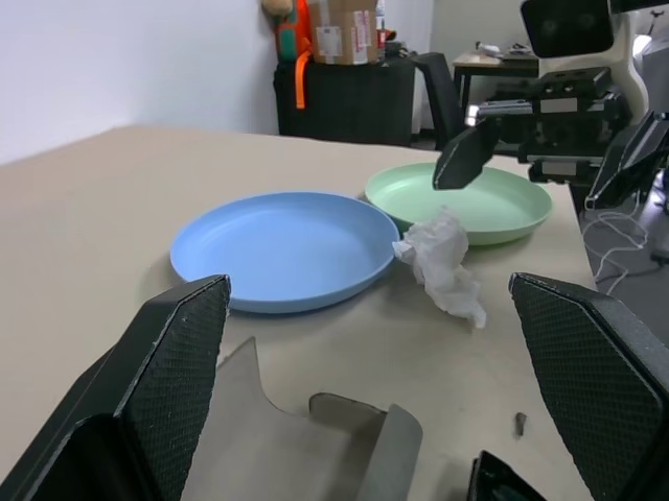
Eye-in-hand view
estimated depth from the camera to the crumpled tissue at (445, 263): 12 inches
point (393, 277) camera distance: 13 inches
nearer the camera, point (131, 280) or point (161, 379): point (161, 379)
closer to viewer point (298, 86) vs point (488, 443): point (488, 443)
